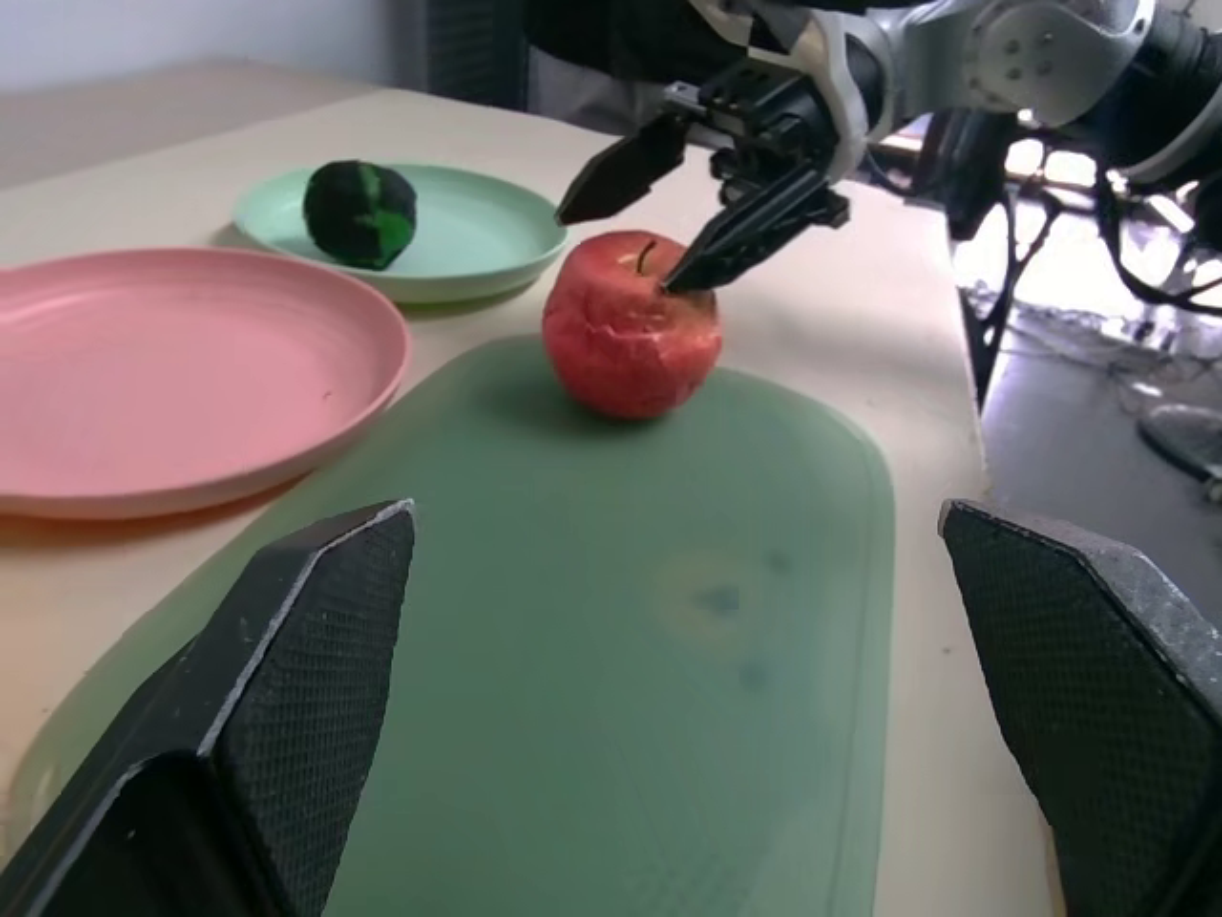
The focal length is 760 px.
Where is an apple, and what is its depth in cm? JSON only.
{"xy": [631, 325], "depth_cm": 29.0}
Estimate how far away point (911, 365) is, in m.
0.423
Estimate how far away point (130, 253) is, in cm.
35.7
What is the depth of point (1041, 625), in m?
0.079
